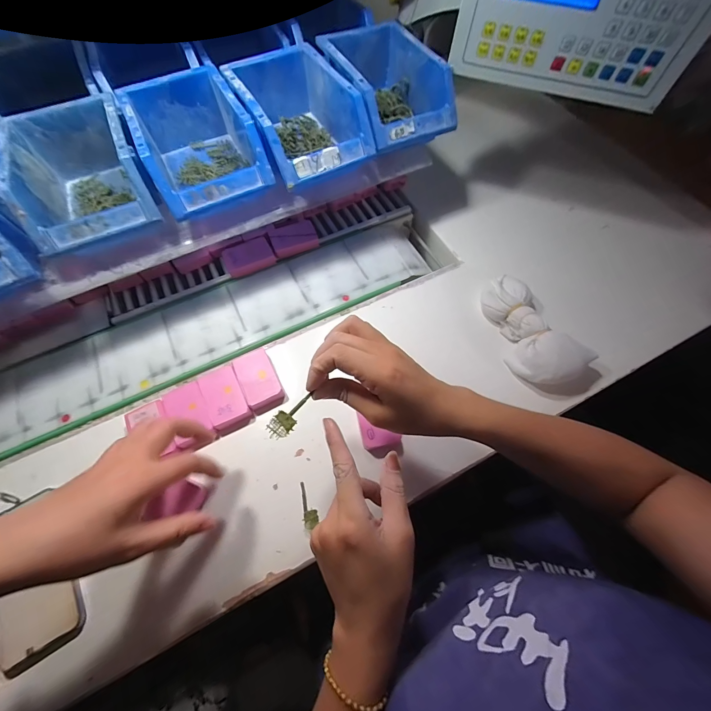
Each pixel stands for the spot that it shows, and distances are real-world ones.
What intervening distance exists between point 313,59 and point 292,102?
0.213 ft

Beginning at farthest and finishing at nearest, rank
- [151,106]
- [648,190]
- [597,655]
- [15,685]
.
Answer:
1. [648,190]
2. [151,106]
3. [15,685]
4. [597,655]

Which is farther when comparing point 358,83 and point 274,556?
point 358,83

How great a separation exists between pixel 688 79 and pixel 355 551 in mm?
1076

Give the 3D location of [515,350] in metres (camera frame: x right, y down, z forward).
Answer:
(0.209, -0.006, 0.422)

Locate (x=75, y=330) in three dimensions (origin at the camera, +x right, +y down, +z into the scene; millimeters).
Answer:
(-394, -34, 453)

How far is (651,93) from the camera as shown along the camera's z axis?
366 mm

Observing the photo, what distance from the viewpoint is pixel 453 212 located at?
570 mm

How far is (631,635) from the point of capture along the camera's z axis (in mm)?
190

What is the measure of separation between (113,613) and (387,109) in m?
0.68

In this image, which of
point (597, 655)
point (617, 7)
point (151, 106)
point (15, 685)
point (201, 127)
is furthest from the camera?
point (201, 127)

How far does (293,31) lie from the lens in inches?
17.41

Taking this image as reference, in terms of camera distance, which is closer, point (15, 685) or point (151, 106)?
point (15, 685)

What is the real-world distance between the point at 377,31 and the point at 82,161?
1.425 ft

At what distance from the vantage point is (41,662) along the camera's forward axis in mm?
304

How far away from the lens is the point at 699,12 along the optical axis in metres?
0.32

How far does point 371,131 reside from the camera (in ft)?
1.28

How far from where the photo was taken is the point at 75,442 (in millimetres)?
392

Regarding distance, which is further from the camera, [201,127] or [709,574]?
[201,127]

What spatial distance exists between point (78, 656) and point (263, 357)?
1.101 feet

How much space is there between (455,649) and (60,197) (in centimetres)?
62.3

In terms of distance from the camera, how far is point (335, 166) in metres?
0.39

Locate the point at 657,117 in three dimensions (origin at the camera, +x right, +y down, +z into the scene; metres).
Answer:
(0.560, -0.441, 0.598)
